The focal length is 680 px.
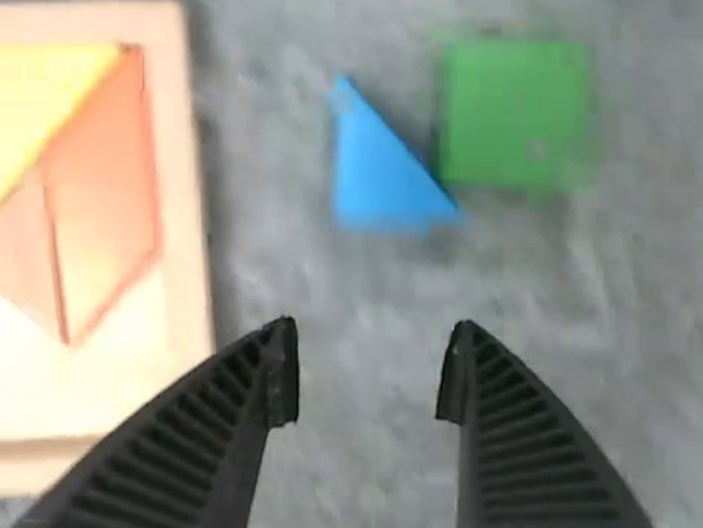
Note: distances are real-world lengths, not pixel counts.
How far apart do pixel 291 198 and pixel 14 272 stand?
74 millimetres

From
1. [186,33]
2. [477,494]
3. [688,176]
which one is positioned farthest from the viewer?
[688,176]

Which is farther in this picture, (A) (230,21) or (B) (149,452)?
(A) (230,21)

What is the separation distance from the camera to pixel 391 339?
0.631 ft

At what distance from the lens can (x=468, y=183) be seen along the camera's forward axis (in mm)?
184

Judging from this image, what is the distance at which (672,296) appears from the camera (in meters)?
0.196

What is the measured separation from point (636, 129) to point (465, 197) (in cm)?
4.9

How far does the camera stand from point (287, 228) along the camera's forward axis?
184 millimetres

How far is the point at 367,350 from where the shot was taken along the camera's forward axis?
0.631 feet

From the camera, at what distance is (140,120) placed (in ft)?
0.551

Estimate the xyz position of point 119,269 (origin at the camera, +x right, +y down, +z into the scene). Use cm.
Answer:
(-6.1, 0.1, 17.7)

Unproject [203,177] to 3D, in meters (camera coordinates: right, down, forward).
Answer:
(-0.039, -0.023, 0.179)

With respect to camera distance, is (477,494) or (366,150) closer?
(477,494)

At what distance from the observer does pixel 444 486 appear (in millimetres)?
203

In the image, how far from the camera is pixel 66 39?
164 millimetres

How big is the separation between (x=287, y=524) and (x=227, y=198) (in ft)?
0.315

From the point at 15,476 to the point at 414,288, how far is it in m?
0.120

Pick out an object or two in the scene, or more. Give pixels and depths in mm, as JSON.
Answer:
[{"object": "green square", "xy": [514, 116], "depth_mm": 171}, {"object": "light blue triangle", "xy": [379, 167], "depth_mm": 173}]
